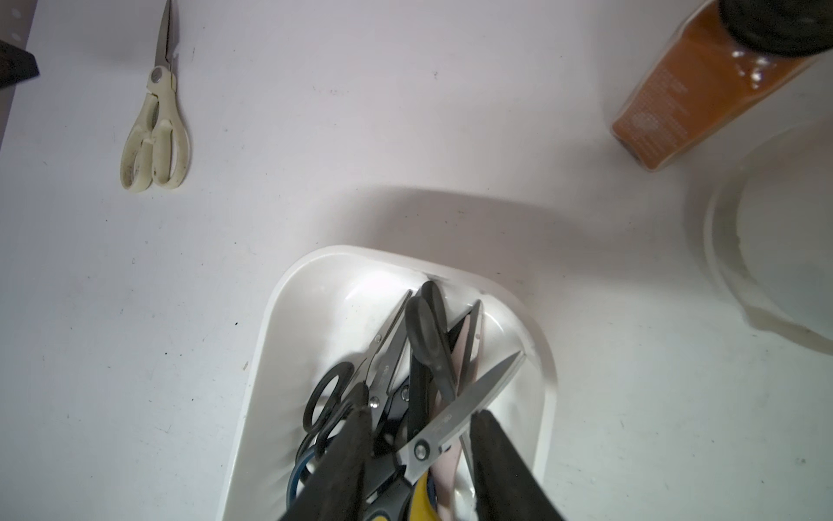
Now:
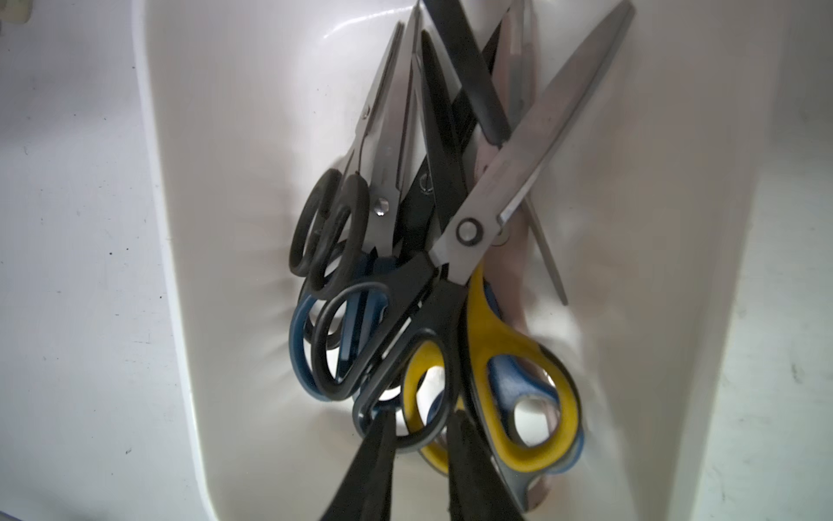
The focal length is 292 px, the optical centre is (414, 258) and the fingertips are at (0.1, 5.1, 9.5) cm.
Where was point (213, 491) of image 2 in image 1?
out of view
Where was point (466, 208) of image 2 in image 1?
[422, 435]
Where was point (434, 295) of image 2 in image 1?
[394, 486]
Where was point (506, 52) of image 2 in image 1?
[464, 338]
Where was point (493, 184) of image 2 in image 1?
[440, 428]
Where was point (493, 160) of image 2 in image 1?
[442, 412]
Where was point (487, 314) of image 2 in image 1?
[424, 505]
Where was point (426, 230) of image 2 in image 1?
[399, 424]
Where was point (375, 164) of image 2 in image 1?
[376, 374]
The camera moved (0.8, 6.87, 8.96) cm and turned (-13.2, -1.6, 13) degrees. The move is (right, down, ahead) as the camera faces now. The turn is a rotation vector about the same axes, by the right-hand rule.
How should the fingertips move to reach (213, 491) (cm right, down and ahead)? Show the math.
In image 1: out of view, so can't triangulate
Estimated depth: about 11.7 cm
Right of the camera: about -8.1 cm
Down from the camera: about 8.7 cm
From the fingertips = (right, down, depth) - fingertips = (-8.1, 8.7, 11.7) - (0.1, 5.1, 9.5) = (-8.2, 3.6, 2.2) cm
Would the fingertips close on that exact spot? no
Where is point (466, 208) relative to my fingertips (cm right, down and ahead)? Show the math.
In image 1: (422, 435)
Lens distortion: small, but non-square pixels can throw off triangulation
Estimated depth: about 9.2 cm
Right of the camera = (x - centre x) * depth / focal length = (466 - 414) * 9.2 / 292 = 1.6 cm
Down from the camera = (y - centre y) * depth / focal length = (208 - 258) * 9.2 / 292 = -1.6 cm
From the fingertips = (right, down, depth) - fingertips = (1.6, -1.6, 9.2) - (0.1, 5.1, 9.5) = (1.5, -6.7, -0.3) cm
Would the fingertips close on that exact spot? no
